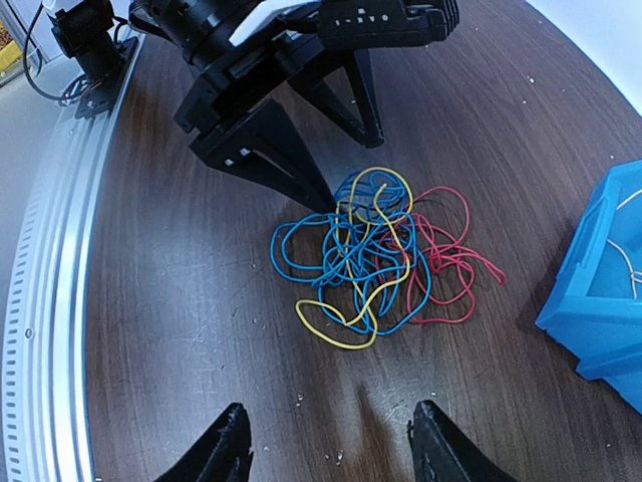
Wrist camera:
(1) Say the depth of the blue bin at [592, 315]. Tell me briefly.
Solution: Looks like 14.8 centimetres.
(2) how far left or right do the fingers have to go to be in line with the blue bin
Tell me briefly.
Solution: My estimate is 14.8 centimetres to the right.
